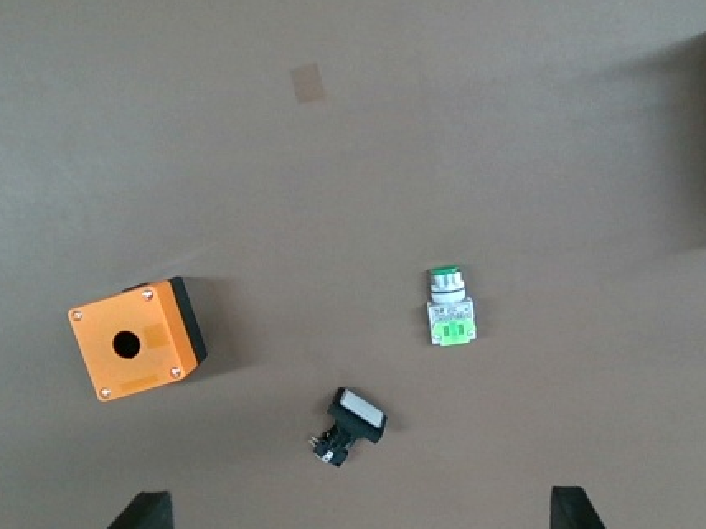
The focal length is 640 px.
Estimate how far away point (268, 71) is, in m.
0.530
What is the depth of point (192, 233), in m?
0.544
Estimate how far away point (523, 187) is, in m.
0.544
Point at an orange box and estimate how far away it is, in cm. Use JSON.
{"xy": [139, 337], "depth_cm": 49.0}
